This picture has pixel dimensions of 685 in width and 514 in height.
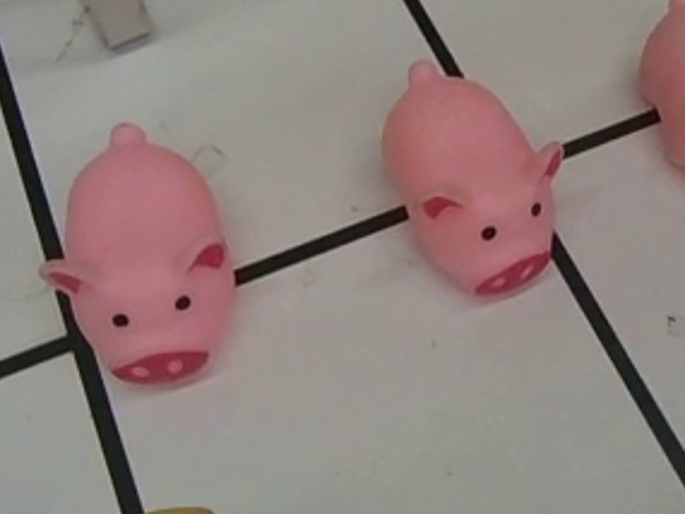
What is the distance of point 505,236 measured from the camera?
0.187m

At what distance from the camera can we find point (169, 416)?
0.197 metres

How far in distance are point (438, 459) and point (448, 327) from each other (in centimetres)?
2.8

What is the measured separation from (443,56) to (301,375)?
0.088m

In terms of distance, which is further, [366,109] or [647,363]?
[366,109]

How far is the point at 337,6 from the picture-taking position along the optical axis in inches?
9.57

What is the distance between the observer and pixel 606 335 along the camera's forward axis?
197mm

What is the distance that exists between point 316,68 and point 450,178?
0.062 meters

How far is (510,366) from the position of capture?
7.71 inches

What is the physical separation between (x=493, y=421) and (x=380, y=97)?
8.4 centimetres

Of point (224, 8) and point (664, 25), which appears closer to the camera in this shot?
point (664, 25)

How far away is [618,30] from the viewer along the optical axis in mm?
235

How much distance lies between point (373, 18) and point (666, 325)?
0.107 m

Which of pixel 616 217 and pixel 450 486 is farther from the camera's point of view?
pixel 616 217

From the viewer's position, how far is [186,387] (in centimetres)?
19.9

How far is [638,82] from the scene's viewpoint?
227 millimetres

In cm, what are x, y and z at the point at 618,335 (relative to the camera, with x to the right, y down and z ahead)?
(5.9, 1.7, 19.7)

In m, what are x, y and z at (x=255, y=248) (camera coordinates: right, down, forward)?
(-0.018, -0.002, 0.213)

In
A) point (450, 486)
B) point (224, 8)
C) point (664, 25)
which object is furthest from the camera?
point (224, 8)

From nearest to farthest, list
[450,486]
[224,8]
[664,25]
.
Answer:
1. [450,486]
2. [664,25]
3. [224,8]

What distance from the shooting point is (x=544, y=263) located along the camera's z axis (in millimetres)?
197

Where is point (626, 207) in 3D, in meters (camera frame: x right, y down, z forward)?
(0.065, -0.011, 0.211)

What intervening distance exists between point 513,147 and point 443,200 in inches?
0.77
